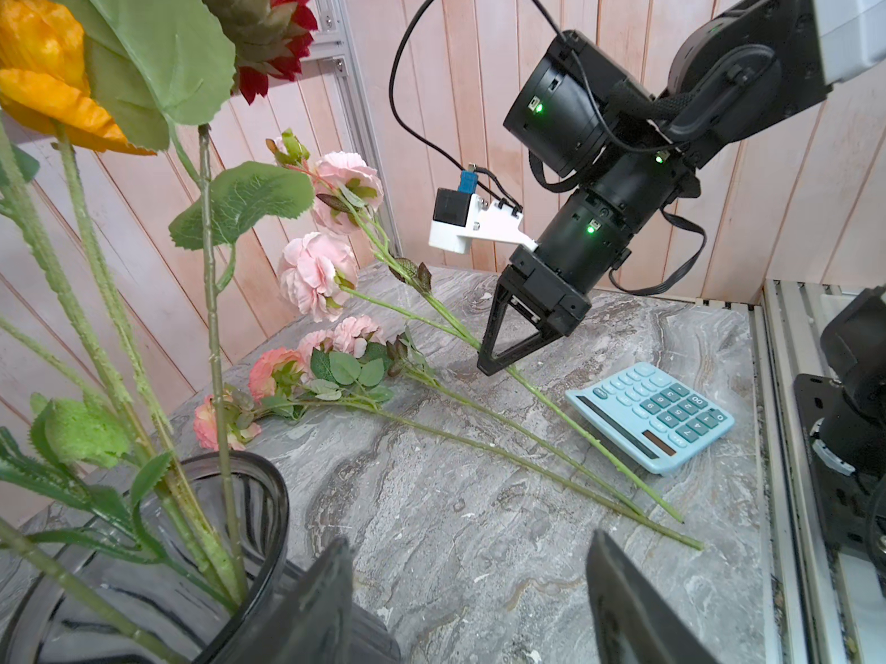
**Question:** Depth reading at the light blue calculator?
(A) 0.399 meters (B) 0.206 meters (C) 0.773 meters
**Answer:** (A)

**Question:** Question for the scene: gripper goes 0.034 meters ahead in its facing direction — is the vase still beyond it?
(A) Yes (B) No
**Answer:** (B)

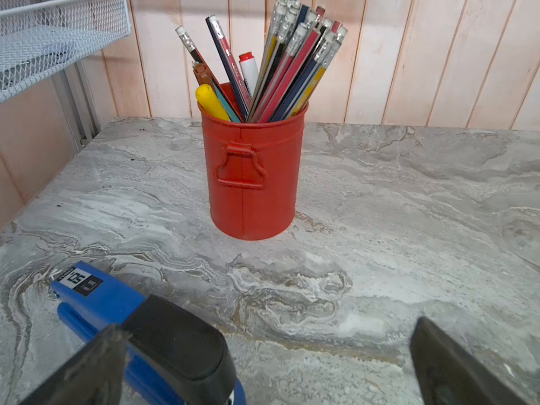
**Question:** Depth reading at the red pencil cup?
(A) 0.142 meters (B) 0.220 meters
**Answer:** (B)

